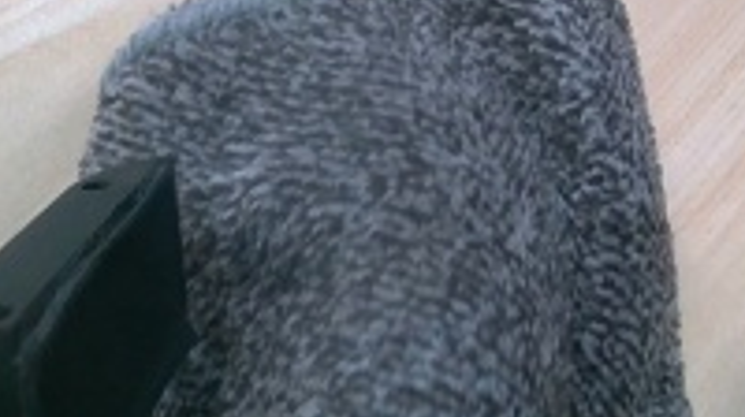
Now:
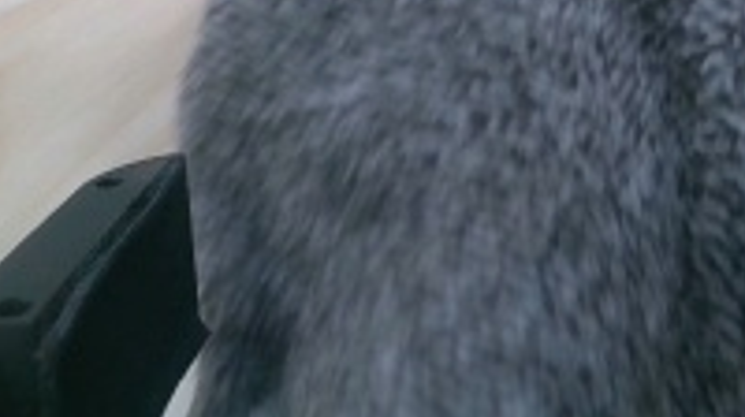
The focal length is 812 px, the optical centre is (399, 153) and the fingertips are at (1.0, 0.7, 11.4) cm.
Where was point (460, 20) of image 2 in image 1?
[352, 97]
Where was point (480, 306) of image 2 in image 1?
[391, 346]
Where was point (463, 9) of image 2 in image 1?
[355, 88]
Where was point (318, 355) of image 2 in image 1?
[242, 415]
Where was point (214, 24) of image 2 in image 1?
[112, 110]
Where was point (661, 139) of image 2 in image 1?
[540, 190]
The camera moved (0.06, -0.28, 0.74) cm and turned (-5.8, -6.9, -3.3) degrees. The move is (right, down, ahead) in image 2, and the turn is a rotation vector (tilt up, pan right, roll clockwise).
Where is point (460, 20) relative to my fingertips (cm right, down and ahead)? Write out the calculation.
Same point in image 1: (352, 97)
Lens distortion: small
With the camera's turn undone = (352, 97) rotated by (5.8, 6.9, 3.3) degrees = (456, 14)
Shift in y = 14 - 20 = -6 px, too small to triangulate
Depth ≈ 9.8 cm
Right of the camera = (x - centre x) × depth / focal length = (460 - 399) × 9.8 / 812 = 0.7 cm
Down from the camera = (y - centre y) × depth / focal length = (20 - 153) × 9.8 / 812 = -1.6 cm
Offset = (right, down, depth) - fingertips = (0.7, -1.6, 9.8) - (1.0, 0.7, 11.4) = (-0.3, -2.3, -1.6) cm
Between the fingers? no
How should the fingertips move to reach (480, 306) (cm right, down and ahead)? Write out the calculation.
Same point in image 1: (391, 346)
Lens distortion: small
With the camera's turn undone = (391, 346) rotated by (5.8, 6.9, 3.3) degrees = (480, 264)
Shift in y = 264 - 306 = -42 px
Pixels from centre = 264 - 153 = 111 px
Depth = (focal length × move down - pixels from centre × move ahead) / shift = (812 × (-0.28) - 111 × 0.74) / (-42) = (-227.36 - 82.14) / (-42) = -309.5 / (-42) = 7.4 cm
Right of the camera = (x - centre x) × depth / focal length = (480 - 399) × 7.4 / 812 = 0.7 cm
Down from the camera = (y - centre y) × depth / focal length = (306 - 153) × 7.4 / 812 = 1.4 cm
Offset = (right, down, depth) - fingertips = (0.7, 1.4, 7.4) - (1.0, 0.7, 11.4) = (-0.3, 0.7, -4.0) cm
Between the fingers? maybe
